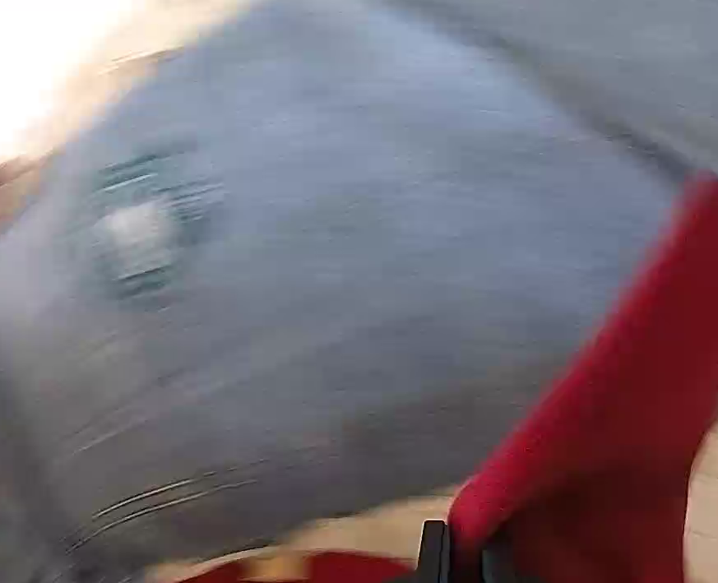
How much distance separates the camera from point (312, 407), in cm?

40.3 centimeters.

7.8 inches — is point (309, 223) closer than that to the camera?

No.

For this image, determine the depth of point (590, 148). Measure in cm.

31.5 centimeters.

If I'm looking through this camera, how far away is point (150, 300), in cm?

43.7 centimeters.

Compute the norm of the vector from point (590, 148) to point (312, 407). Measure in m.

0.289 meters.

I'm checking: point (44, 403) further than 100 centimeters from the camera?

No.

